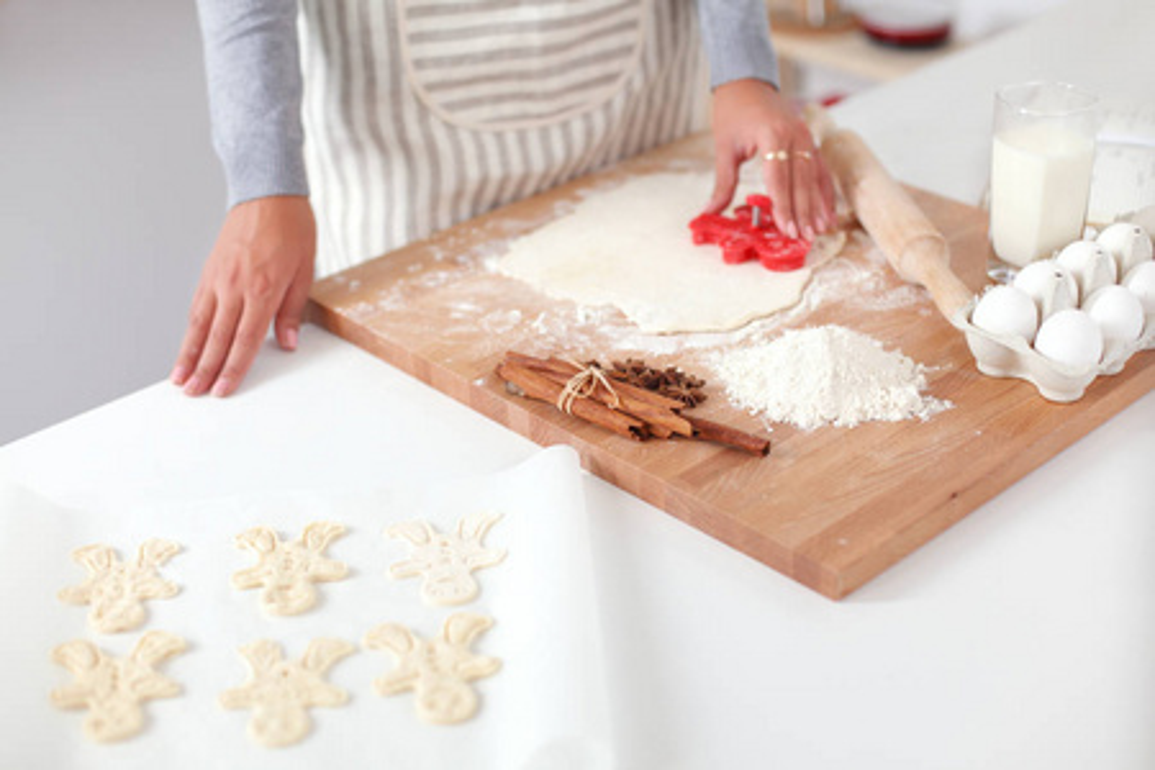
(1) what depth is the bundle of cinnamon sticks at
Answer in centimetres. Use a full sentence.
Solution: From where the picture was taken, the bundle of cinnamon sticks is about 118.0 cm away.
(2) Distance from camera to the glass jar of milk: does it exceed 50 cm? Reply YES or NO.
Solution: YES
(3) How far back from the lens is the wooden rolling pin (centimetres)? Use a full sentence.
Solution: From where the picture was taken, the wooden rolling pin is about 134.3 cm away.
